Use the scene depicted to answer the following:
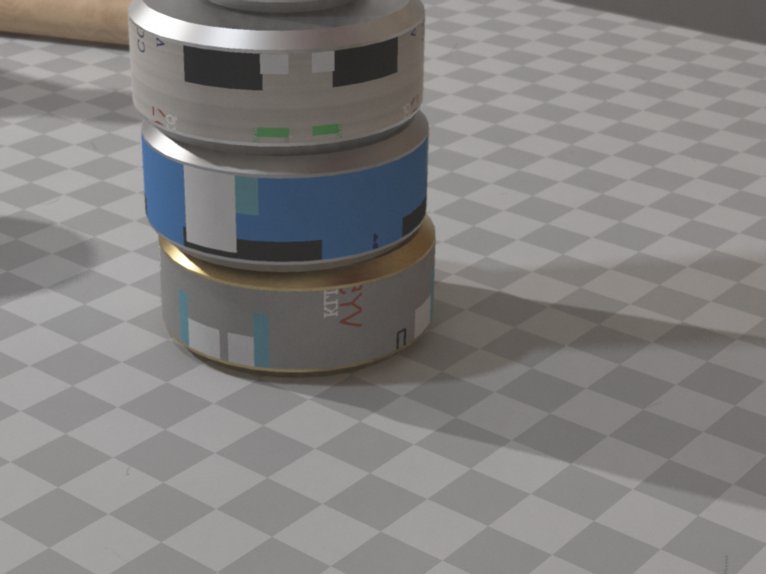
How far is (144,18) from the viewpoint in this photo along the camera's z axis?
0.428 m

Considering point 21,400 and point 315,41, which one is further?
point 21,400

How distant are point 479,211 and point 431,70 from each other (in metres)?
0.171

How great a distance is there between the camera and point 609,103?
0.689 metres

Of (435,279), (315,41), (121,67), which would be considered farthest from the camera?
(121,67)

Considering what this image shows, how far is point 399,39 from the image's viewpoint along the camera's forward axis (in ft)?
1.399

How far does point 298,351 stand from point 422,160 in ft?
0.217

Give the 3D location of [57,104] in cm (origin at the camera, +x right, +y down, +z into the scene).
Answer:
(-14.2, -7.9, 67.6)

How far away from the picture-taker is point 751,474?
413 mm

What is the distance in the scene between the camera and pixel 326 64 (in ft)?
1.358

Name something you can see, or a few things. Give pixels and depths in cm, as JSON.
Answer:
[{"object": "can", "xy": [287, 200], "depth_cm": 42.7}]

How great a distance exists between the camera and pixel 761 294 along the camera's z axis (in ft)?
1.685

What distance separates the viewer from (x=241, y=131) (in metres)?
0.420

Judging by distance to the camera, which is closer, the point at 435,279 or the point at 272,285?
the point at 272,285

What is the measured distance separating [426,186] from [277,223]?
5.5 cm

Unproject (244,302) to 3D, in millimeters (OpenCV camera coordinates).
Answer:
(-40, 4, 445)

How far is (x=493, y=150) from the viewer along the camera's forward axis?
0.633 meters

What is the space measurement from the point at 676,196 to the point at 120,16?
0.294 m
